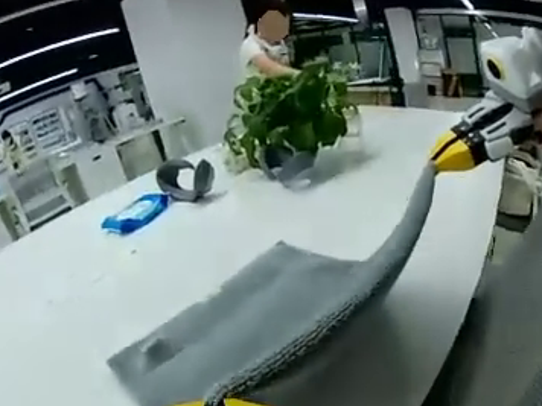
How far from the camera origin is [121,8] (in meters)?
3.83

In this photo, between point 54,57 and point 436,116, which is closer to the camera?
point 436,116

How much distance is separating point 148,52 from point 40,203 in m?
2.35

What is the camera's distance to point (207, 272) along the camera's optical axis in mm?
514

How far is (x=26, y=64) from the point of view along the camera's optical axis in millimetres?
4363

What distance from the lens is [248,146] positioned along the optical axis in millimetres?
899

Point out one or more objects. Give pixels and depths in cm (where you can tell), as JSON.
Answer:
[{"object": "blue packet", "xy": [131, 210], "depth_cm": 79.1}, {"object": "potted plant", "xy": [291, 113], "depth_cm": 82.0}, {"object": "grey headset", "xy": [186, 177]}, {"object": "white table", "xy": [25, 386], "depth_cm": 29.8}, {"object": "grey towel", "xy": [268, 318], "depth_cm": 38.5}]

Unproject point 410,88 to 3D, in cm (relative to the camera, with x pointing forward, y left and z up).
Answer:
(324.9, -159.0, 132.5)

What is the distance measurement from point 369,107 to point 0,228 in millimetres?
2869

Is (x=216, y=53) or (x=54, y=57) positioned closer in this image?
(x=216, y=53)

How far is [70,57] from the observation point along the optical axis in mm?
4925

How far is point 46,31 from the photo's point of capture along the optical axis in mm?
3381

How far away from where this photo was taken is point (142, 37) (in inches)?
138.00

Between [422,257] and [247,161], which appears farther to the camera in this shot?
[247,161]

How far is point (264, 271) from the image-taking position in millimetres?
485

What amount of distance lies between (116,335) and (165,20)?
363.7 cm

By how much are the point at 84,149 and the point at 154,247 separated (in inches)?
106.50

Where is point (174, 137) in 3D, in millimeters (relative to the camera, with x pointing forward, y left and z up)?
(3714, 1137, 813)
